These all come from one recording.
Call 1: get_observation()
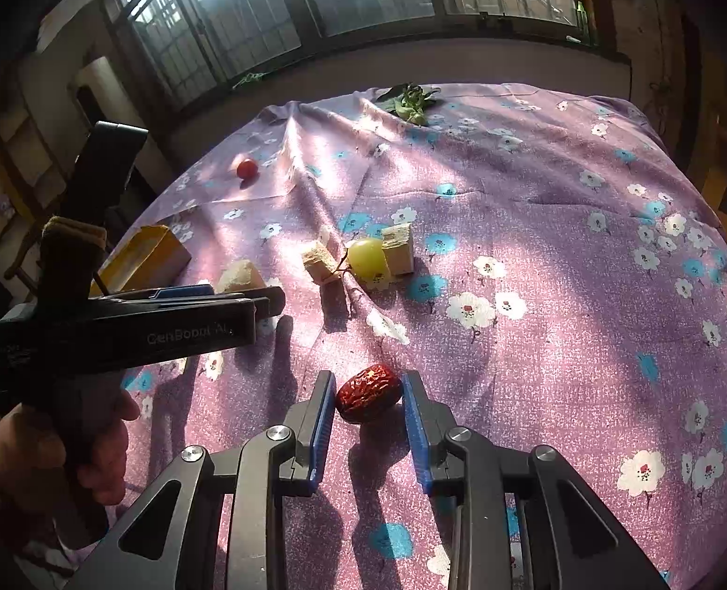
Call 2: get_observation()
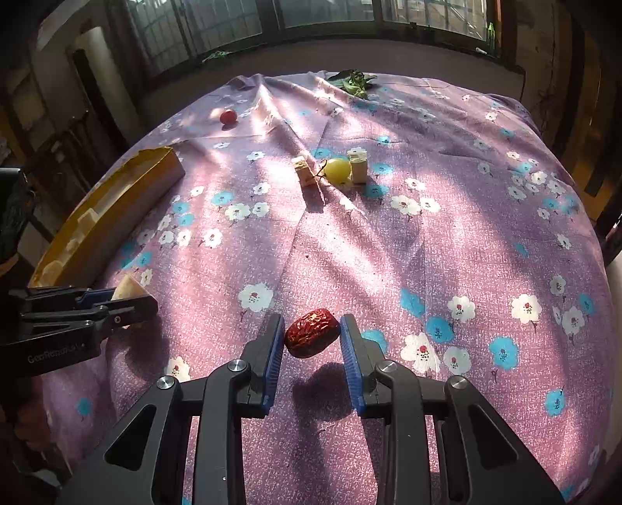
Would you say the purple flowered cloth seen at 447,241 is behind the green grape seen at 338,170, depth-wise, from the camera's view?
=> nope
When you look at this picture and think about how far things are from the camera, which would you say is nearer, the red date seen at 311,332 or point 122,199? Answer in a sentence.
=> Of the red date seen at 311,332 and point 122,199, nearest the camera position is the red date seen at 311,332.
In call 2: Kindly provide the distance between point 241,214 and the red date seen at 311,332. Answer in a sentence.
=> Going straight from point 241,214 to the red date seen at 311,332 covers 143 mm.
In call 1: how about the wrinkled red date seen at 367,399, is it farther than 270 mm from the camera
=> nope
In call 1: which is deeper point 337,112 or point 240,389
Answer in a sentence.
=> Between point 337,112 and point 240,389, the greater distance from the camera belongs to point 337,112.
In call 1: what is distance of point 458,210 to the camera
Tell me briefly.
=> In camera coordinates, point 458,210 has a depth of 203 mm.
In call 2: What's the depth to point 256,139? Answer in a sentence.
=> From where the picture was taken, point 256,139 is about 300 mm away.
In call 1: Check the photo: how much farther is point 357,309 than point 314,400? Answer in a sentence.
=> How much farther point 357,309 is than point 314,400 from the camera: 65 mm.
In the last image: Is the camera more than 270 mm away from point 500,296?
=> nope
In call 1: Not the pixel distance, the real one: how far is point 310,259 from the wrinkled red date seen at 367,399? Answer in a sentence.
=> The distance from point 310,259 to the wrinkled red date seen at 367,399 is 95 mm.
